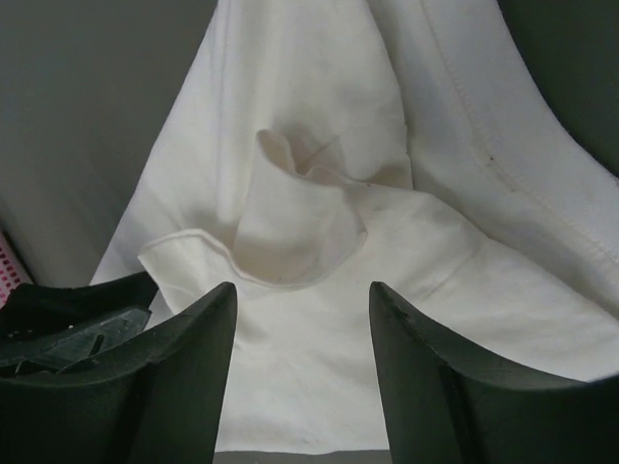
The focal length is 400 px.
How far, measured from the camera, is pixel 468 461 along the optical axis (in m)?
0.06

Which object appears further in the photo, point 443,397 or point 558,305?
point 558,305

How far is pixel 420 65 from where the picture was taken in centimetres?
14.2

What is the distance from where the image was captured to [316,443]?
0.29m

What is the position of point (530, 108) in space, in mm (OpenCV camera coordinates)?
(71, -40, 127)

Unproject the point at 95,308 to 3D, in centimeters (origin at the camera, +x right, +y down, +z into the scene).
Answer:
(-17.6, 6.3, 32.5)

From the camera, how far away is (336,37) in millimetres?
153

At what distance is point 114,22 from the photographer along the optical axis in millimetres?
238

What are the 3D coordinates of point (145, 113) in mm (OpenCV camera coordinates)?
(-106, -77, 257)

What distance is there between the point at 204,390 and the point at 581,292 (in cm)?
13.1

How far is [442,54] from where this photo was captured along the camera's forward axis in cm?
13.6

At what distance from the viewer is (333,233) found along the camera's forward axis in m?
0.18

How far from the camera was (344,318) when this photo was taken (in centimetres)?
21.7

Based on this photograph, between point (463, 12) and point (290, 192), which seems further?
point (290, 192)

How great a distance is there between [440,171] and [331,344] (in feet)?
0.41

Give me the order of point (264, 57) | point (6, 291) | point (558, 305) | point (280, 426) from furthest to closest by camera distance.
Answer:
point (6, 291) → point (280, 426) → point (264, 57) → point (558, 305)

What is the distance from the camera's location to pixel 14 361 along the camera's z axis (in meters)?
0.26

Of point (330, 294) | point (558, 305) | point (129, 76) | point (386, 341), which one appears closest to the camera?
point (386, 341)

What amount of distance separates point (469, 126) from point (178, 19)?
159 mm

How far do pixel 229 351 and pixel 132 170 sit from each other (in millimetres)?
212

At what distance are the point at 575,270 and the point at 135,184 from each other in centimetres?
28.4

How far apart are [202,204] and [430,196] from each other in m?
0.15

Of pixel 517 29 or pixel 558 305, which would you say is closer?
pixel 517 29
